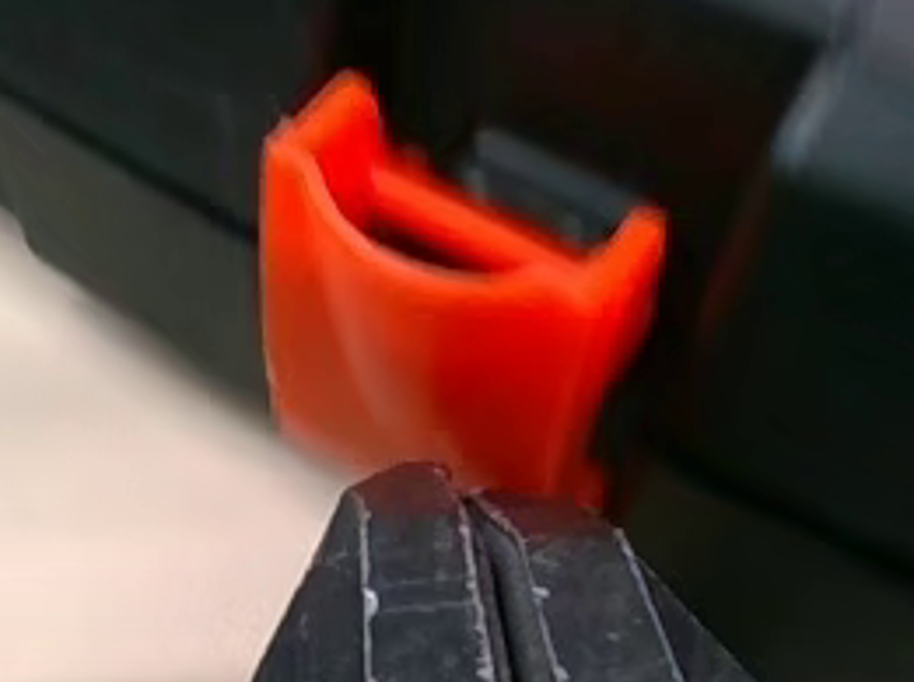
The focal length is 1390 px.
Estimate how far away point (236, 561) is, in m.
0.129
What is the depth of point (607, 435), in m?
0.111
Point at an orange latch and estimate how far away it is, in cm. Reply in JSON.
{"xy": [435, 330], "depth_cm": 9.6}
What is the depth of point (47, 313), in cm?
15.0
